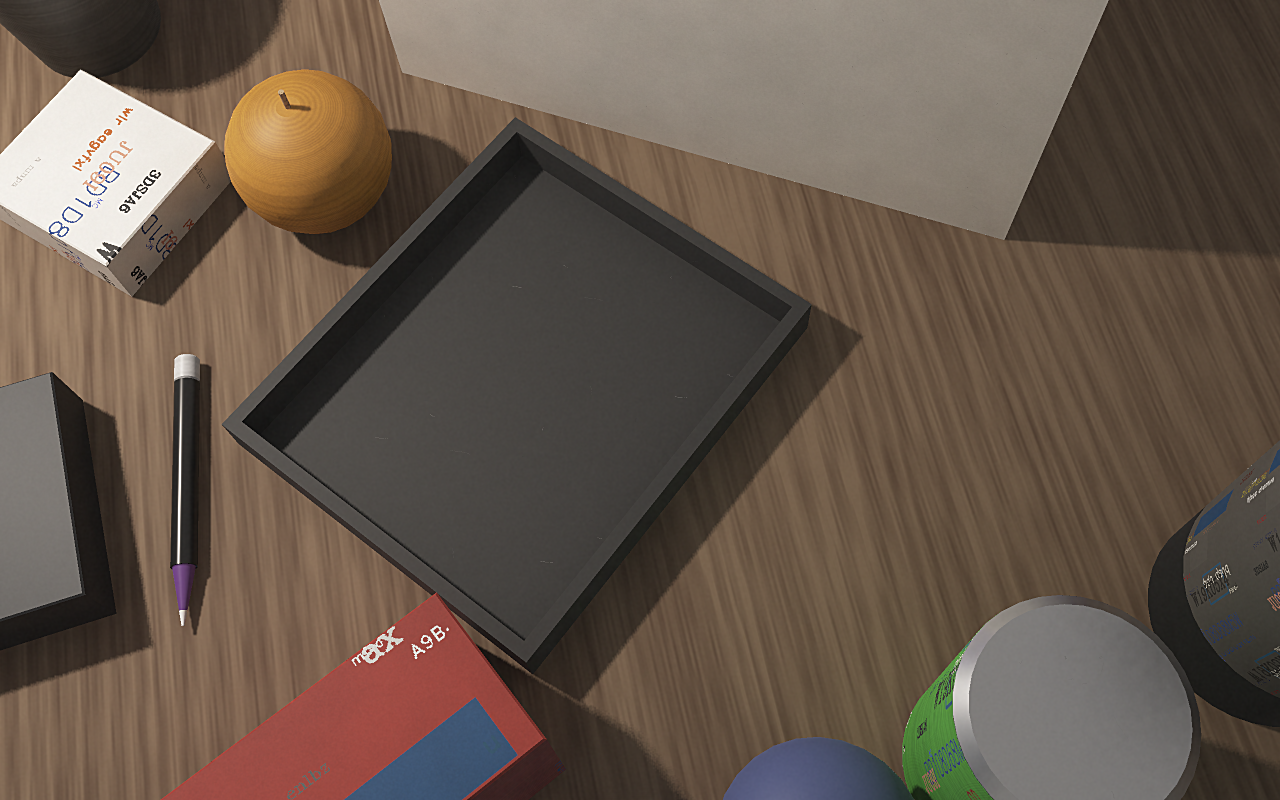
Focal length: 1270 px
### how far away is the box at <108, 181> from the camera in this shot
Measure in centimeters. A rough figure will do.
about 57 cm

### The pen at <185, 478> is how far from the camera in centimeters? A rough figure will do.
about 53 cm

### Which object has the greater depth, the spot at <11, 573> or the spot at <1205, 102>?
the spot at <1205, 102>

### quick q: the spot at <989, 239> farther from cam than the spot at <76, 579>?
yes

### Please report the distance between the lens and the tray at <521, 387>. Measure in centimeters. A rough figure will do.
about 55 cm

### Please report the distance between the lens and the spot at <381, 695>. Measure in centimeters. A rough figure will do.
about 43 cm

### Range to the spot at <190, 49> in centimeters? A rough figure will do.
about 64 cm

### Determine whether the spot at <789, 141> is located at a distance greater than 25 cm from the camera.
yes

